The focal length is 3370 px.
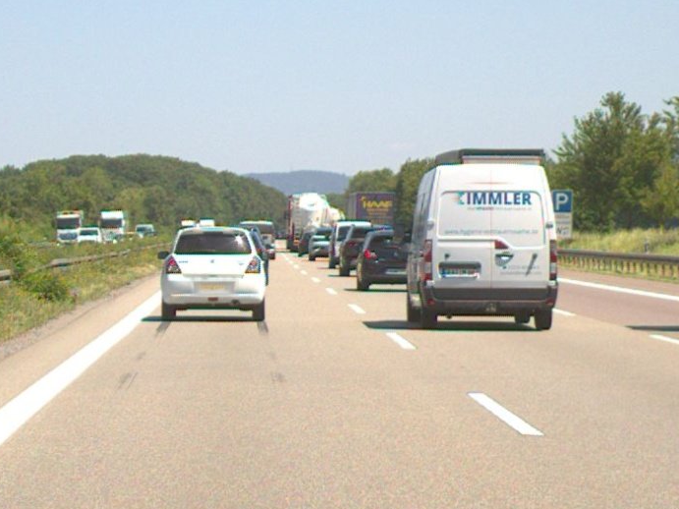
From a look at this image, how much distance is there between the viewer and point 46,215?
6283 centimetres

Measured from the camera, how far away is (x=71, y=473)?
20213 mm

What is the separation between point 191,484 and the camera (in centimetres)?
1938

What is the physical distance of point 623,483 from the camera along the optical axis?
65.3 ft

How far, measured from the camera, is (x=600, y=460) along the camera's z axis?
22.0m

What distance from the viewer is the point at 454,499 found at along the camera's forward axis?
18.7m

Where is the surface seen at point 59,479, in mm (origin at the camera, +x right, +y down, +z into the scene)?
(-1672, 1331, 20065)

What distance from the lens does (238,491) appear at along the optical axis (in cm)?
1913

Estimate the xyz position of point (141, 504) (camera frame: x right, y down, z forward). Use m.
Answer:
(-1.09, 1.36, 18.37)

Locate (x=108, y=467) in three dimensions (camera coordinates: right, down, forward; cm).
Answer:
(-144, 132, 2096)

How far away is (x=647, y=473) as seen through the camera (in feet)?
68.6

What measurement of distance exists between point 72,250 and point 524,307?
80.0 ft

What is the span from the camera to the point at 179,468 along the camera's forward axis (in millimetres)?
20925
